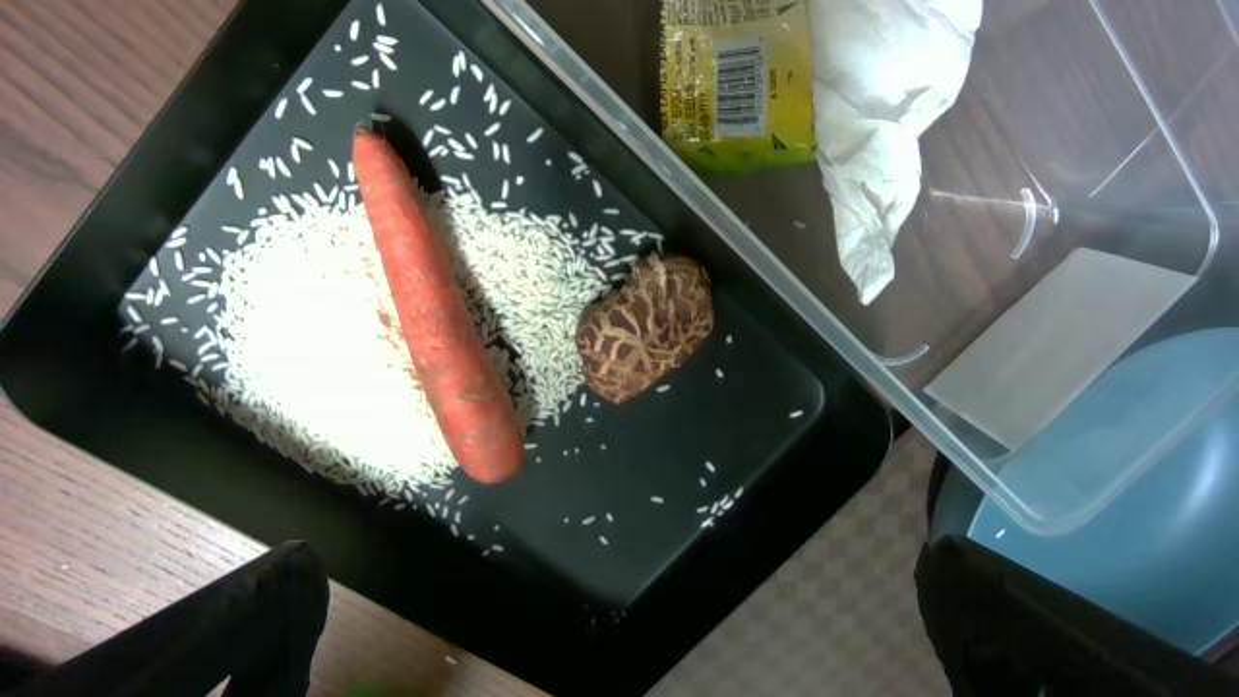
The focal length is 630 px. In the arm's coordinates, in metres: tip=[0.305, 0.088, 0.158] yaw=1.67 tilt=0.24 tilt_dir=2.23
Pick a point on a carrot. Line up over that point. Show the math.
Carrot: at (467, 393)
Where the gripper would land: (536, 300)
Offset right in the picture ≈ -0.028 m
Offset up in the picture ≈ -0.026 m
Picture right, in the arm's axes = (cos(yaw), sin(yaw)) = (cos(1.67), sin(1.67)) = (-0.099, 0.995)
Picture up, in the arm's axes = (-sin(yaw), cos(yaw)) = (-0.995, -0.099)
Move = offset right * picture right + offset up * picture up = -0.028 * (-0.099, 0.995) + (-0.026) * (-0.995, -0.099) = (0.029, -0.025) m
Goal = tip + move = (0.305, 0.088) + (0.029, -0.025) = (0.334, 0.063) m
Length of the move = sqrt(0.029^2 + (-0.025)^2) = 0.038 m
Lined up before the move (within 0.02 m)? 0.038 >= 0.02, so no
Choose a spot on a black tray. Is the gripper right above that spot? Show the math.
Black tray: at (583, 612)
Where the gripper would land: (536, 300)
Offset right in the picture ≈ 0.018 m
Offset up in the picture ≈ -0.160 m
Picture right, in the arm's axes = (cos(yaw), sin(yaw)) = (cos(1.67), sin(1.67)) = (-0.099, 0.995)
Picture up, in the arm's axes = (-sin(yaw), cos(yaw)) = (-0.995, -0.099)
Move = offset right * picture right + offset up * picture up = 0.018 * (-0.099, 0.995) + (-0.160) * (-0.995, -0.099) = (0.157, 0.034) m
Goal = tip + move = (0.305, 0.088) + (0.157, 0.034) = (0.462, 0.122) m
Length of the move = sqrt(0.157^2 + 0.034^2) = 0.161 m
Lined up (within 0.02 m)? 0.161 >= 0.02, so no
